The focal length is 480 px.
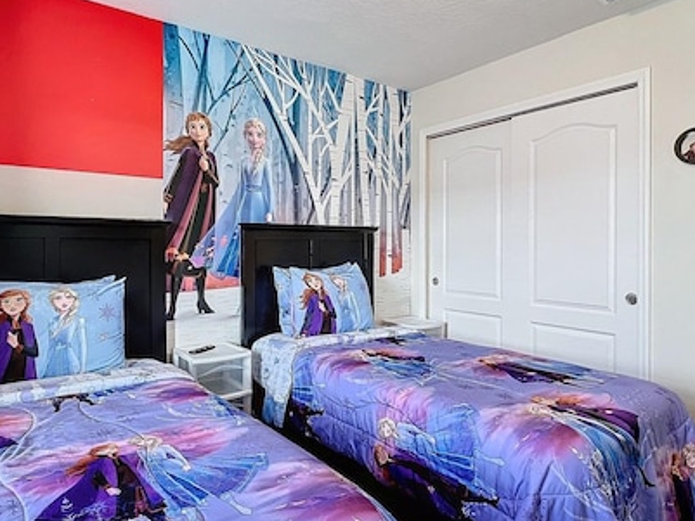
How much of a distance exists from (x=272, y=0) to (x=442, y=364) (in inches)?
74.7

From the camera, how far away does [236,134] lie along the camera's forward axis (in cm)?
277

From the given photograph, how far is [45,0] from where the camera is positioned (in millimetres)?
2142

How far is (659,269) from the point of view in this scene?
2458 millimetres

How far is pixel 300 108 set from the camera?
3.05 metres

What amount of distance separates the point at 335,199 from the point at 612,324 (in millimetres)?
1793

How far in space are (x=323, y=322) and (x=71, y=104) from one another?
1.67 meters

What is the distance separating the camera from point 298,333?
262cm

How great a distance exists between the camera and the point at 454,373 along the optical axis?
2.05m

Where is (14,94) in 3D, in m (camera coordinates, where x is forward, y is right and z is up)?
(2.08, -1.50, 0.75)

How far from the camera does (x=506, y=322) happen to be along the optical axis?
3.15m

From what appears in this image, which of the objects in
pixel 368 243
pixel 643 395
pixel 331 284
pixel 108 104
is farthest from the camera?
pixel 368 243

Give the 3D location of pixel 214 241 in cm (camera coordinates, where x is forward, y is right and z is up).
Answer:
(269, -76, 11)

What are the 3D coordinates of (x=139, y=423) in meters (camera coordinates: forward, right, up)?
(1.41, -0.62, -0.48)

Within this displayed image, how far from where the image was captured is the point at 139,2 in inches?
89.7

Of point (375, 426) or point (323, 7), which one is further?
point (323, 7)

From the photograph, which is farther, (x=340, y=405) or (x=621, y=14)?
(x=621, y=14)

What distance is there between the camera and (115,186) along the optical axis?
7.72ft

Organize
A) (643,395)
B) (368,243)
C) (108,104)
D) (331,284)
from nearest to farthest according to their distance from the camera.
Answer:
(643,395), (108,104), (331,284), (368,243)

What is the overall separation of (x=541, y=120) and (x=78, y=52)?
101 inches

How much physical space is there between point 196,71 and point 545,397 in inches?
92.0

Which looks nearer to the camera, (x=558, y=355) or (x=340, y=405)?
(x=340, y=405)

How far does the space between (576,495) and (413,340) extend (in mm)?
1382
